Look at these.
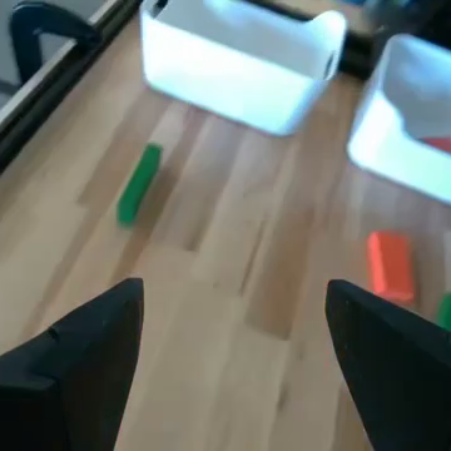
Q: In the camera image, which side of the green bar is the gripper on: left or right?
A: Right
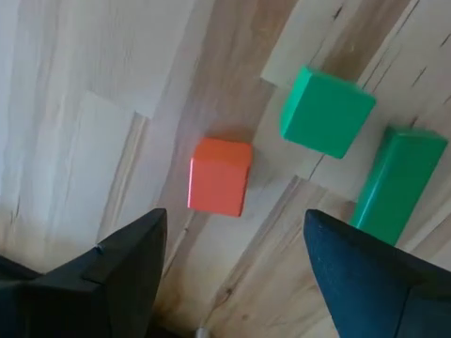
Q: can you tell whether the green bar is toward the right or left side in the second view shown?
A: Right
